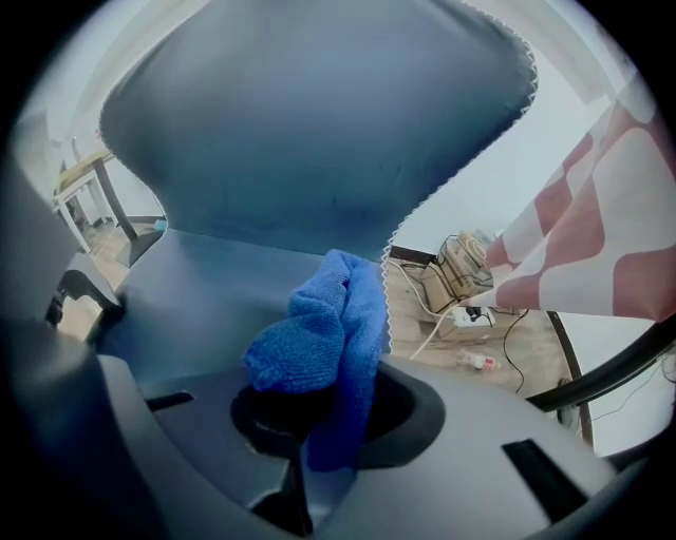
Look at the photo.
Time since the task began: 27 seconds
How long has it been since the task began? It has been 27 seconds since the task began.
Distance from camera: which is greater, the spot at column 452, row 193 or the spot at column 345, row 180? The spot at column 452, row 193
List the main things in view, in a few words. Chair, cloth, checked fabric, cables, plastic bottle, table
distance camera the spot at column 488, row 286 0.533 meters
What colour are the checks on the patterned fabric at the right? The checks are dull red and white.
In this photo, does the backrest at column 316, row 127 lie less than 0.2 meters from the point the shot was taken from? Yes
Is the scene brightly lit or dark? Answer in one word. Bright
